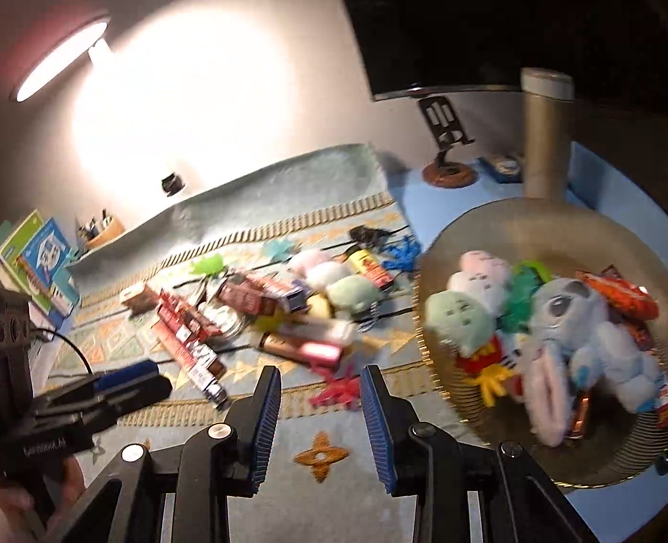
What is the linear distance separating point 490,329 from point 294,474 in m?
0.19

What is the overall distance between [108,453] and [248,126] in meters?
0.52

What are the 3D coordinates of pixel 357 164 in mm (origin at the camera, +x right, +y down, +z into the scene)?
(38, -170, 445)

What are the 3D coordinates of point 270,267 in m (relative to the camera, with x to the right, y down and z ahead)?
(-0.085, -0.006, 0.393)

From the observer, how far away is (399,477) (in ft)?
0.20

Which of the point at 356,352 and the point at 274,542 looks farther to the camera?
the point at 356,352

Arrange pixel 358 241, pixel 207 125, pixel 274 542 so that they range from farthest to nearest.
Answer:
pixel 207 125 → pixel 358 241 → pixel 274 542

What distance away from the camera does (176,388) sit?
28.3 centimetres

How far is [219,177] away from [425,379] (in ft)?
1.52

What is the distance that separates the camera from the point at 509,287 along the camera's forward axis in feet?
0.68

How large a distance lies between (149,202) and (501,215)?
0.59 m

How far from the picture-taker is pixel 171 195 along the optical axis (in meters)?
0.42

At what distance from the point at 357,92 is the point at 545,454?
1.645 feet

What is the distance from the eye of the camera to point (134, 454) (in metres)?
0.06

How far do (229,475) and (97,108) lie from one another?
0.62 m

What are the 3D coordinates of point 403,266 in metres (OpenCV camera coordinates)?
(0.075, -0.006, 0.317)

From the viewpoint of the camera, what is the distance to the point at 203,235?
1.532 ft

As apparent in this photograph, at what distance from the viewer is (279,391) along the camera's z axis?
0.11m

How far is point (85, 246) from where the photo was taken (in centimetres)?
45.0

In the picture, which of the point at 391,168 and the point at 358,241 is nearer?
the point at 358,241

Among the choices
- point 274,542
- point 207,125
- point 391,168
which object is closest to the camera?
point 274,542

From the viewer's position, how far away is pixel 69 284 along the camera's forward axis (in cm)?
51.9

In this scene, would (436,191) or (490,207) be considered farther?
(436,191)
